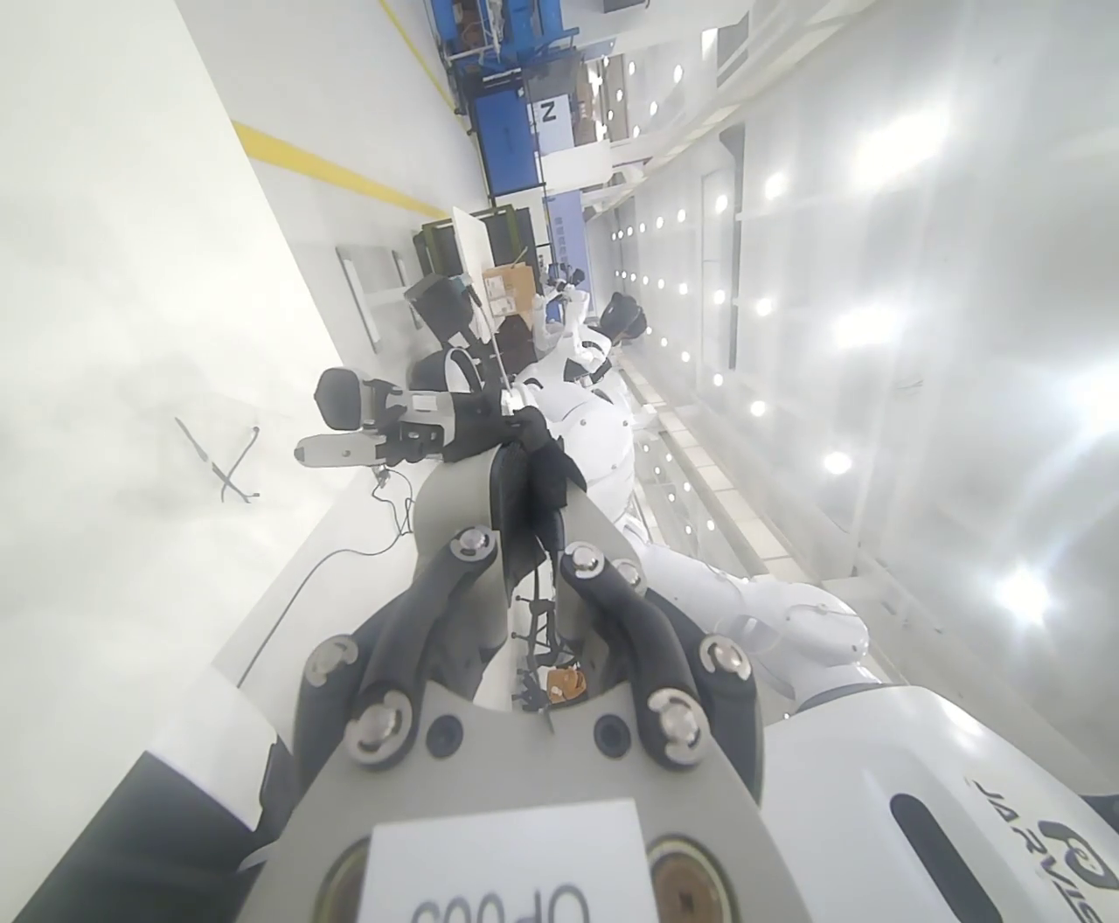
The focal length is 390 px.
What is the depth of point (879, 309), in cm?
390.1
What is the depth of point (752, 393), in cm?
564.2
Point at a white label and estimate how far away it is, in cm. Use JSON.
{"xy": [569, 864], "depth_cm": 4.8}
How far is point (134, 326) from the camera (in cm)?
30.1
